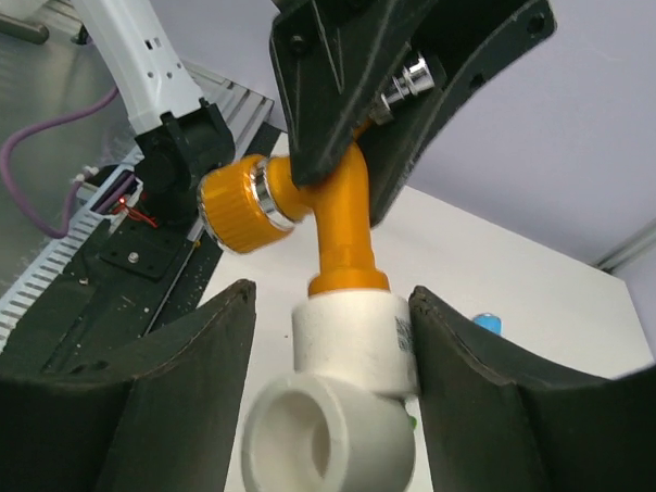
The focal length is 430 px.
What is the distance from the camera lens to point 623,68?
580 mm

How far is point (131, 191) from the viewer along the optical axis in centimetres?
51.9

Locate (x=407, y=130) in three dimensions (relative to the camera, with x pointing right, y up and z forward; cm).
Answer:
(3.1, 4.5, 16.4)

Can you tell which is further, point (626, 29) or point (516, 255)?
point (516, 255)

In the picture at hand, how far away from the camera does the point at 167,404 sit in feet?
0.249

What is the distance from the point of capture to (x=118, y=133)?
566 millimetres

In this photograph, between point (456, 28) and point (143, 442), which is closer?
point (143, 442)

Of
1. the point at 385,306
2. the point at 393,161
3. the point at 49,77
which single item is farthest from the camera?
the point at 49,77

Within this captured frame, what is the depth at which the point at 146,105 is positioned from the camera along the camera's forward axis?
39.0cm

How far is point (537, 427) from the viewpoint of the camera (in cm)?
5.3

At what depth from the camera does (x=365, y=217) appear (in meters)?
0.146

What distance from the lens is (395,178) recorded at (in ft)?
0.535

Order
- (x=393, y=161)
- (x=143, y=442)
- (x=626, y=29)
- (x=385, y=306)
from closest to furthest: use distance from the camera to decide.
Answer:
(x=143, y=442) < (x=385, y=306) < (x=393, y=161) < (x=626, y=29)

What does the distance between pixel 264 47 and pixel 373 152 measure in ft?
1.909

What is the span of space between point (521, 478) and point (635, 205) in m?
0.852

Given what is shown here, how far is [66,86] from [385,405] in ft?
2.169

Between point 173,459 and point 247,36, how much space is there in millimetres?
696

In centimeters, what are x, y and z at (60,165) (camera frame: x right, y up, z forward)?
(-31.7, 9.5, 50.5)

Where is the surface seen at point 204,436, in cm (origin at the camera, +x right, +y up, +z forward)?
(-2.8, -4.3, 9.6)

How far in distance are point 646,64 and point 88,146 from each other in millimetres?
754

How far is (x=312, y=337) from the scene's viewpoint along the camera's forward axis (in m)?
0.111

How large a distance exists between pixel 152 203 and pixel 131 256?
2.48 inches
